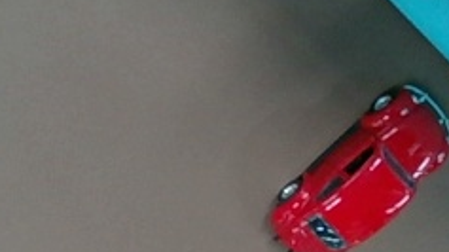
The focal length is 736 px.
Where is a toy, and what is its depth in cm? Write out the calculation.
Position in the image: (363, 175)
Endpoints: (288, 250), (440, 107)
Apparent size = sqrt((440 - 288)**2 + (250 - 107)**2) = 209 px
Real size ~ 11.2 cm
Depth = focal length * real size / apparent size = 736 * 11.2 / 209 = 39.4 cm
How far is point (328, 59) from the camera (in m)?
0.391
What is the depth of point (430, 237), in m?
0.428
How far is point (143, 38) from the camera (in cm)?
37.5
